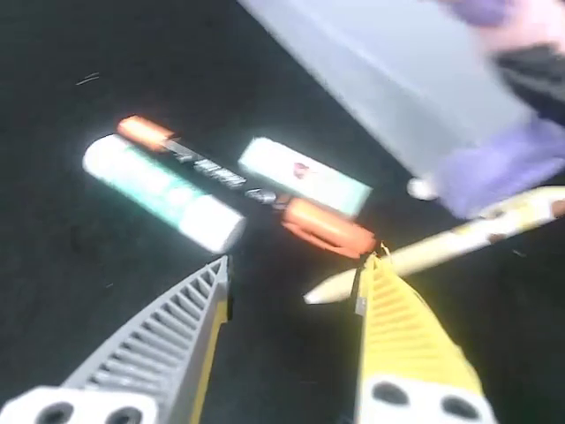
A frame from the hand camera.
Any idea how far the point at (192, 27) is from the point at (23, 104) (cm)? Roughly is fine.
Around 11 centimetres, point to point.
Any idea how far the point at (523, 299) is from the point at (61, 54) (cm)? Roughly is fine.
Around 30 centimetres, point to point.
Any idea how far the point at (295, 344) is from the point at (162, 155) (cm)? Roughly is fine.
Around 11 centimetres, point to point.
What's the distance to the point at (61, 54) from the camera position (cm)? Roughly is fine.
26 centimetres, roughly.
Relative to the camera, is the point at (23, 104) farther off than the point at (294, 311)?
yes
The point at (162, 155): more than 40 centimetres from the lens or not?
no
Depth estimate for the point at (192, 27), please. Use cm. Roughly is fine.
Close to 26 centimetres.
what depth is the point at (523, 299) at
Use cm. Roughly is fine.
Estimated at 18 centimetres.
